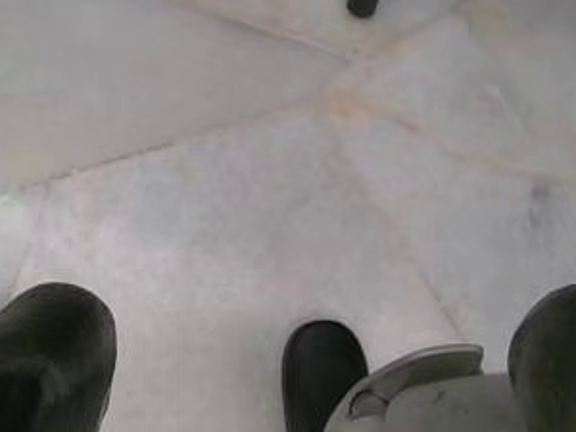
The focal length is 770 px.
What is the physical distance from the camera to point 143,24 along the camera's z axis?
2.052ft

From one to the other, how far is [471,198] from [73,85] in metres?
0.325

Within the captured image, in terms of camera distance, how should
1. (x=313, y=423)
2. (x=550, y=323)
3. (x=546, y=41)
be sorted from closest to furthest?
(x=550, y=323), (x=313, y=423), (x=546, y=41)

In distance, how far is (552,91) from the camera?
640 mm

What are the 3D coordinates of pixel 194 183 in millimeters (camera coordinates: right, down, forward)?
(-73, -25, 611)

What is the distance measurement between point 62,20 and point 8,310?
575 millimetres

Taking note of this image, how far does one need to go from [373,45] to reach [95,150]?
0.235 m

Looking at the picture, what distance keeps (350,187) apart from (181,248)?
0.141 m

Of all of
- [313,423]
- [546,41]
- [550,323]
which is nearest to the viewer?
[550,323]

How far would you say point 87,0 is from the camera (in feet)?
2.051

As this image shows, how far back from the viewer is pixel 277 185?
615 millimetres

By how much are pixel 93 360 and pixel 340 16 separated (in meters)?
0.578

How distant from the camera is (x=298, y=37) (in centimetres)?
63.2

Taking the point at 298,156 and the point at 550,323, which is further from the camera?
the point at 298,156

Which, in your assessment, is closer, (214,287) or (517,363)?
(517,363)

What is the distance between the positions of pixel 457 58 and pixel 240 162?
0.192 meters

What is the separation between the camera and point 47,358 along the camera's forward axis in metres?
0.076

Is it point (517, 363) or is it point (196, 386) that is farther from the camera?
point (196, 386)

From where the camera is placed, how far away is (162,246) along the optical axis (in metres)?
0.603

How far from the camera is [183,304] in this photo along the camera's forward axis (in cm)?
59.8

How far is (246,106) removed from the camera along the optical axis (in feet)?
2.040

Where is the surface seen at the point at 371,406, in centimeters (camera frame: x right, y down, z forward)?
(3.3, 7.5, 30.3)

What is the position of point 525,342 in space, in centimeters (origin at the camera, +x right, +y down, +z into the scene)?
(3.0, 1.6, 9.9)
